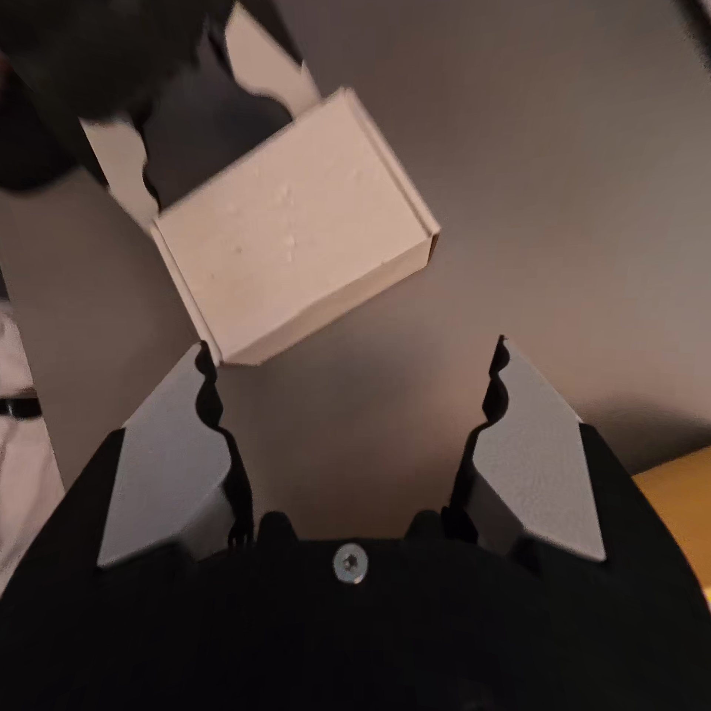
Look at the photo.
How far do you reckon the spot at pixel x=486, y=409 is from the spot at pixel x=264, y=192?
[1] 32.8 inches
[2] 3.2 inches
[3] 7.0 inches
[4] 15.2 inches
3
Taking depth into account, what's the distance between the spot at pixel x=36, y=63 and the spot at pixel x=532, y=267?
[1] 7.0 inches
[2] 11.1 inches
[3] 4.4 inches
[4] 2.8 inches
2
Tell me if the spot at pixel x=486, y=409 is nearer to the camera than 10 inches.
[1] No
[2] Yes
2
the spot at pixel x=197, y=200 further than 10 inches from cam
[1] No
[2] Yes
1
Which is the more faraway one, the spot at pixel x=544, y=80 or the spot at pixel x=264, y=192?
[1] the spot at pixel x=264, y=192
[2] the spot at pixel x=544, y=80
2
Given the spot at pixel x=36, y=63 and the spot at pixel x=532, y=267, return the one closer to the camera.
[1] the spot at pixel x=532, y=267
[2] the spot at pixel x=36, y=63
2
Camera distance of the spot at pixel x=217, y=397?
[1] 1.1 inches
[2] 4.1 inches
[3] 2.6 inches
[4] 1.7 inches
2
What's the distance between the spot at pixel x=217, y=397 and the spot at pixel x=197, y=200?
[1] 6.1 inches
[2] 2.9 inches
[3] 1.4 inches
1
